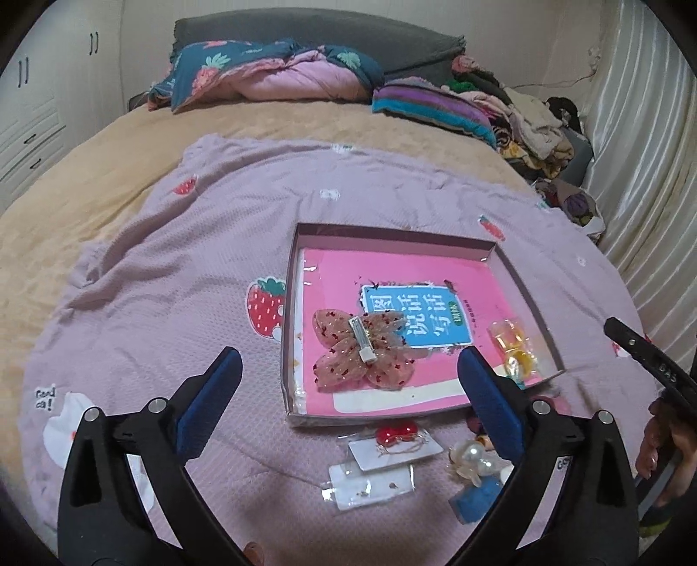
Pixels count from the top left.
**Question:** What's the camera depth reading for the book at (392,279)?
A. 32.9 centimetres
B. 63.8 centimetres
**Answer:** A. 32.9 centimetres

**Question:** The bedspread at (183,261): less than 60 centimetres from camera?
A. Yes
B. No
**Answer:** A. Yes

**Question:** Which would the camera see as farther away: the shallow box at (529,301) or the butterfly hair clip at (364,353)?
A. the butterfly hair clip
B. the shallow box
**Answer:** B. the shallow box

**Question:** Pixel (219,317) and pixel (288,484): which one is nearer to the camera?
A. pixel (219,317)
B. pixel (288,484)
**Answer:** B. pixel (288,484)

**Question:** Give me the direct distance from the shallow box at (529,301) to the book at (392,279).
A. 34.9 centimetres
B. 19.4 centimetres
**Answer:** B. 19.4 centimetres

